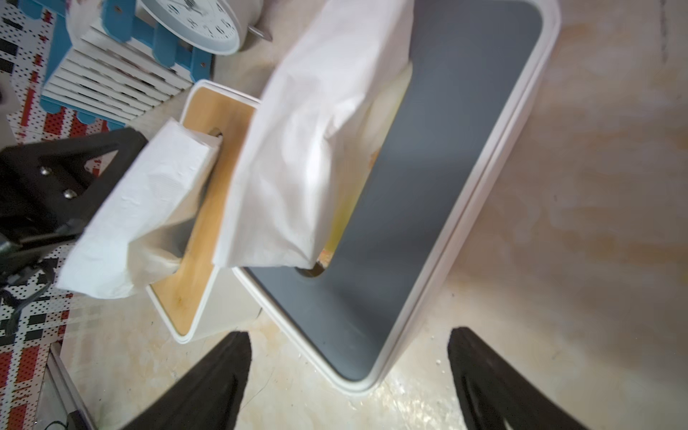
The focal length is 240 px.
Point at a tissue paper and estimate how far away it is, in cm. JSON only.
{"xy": [127, 251], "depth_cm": 15.0}
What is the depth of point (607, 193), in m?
0.116
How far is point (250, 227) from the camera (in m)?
0.092
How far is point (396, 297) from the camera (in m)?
0.102
